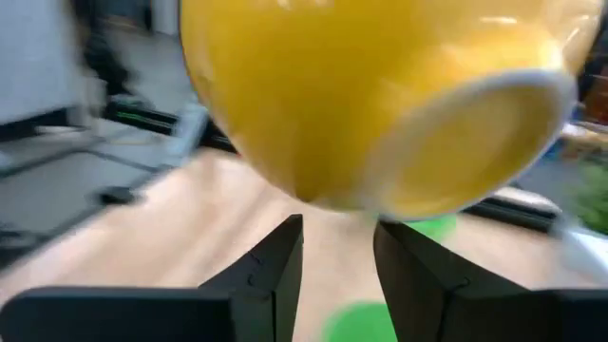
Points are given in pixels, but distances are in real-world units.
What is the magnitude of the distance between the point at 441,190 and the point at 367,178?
0.074 ft

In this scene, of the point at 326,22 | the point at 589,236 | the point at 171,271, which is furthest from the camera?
the point at 589,236

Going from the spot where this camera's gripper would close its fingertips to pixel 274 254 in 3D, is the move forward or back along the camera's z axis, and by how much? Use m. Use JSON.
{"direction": "back", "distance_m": 0.036}

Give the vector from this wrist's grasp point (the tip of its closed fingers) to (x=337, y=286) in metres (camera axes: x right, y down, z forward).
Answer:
(0.028, 0.122, 0.270)

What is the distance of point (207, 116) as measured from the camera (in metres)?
0.640

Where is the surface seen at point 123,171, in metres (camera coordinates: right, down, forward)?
(-0.329, -0.002, 0.547)

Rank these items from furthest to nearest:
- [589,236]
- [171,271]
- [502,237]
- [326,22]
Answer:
[502,237], [589,236], [171,271], [326,22]

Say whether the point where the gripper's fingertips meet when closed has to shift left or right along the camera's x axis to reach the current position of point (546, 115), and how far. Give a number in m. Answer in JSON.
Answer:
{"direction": "right", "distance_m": 0.043}

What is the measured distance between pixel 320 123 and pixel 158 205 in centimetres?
46.9

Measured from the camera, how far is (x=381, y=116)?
0.198ft

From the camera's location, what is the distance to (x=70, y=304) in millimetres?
35

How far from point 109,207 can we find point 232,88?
467 mm

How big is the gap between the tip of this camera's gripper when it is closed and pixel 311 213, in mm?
417

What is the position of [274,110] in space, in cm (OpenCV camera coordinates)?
(-0.7, -1.4, 6.8)

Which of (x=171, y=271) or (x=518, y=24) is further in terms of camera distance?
(x=171, y=271)

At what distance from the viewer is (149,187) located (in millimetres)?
512

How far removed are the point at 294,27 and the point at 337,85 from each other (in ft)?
0.047

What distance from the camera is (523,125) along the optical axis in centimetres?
6.9

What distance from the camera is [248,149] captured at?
0.261ft

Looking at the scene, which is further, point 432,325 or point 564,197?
point 564,197

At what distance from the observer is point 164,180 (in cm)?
53.8

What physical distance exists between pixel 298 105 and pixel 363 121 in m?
0.014

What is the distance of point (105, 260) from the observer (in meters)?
0.357

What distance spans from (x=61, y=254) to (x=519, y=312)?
452 millimetres

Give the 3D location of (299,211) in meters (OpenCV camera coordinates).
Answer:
(-0.011, 0.065, 0.520)

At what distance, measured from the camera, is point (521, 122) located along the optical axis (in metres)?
0.068

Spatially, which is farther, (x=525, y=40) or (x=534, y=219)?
(x=534, y=219)
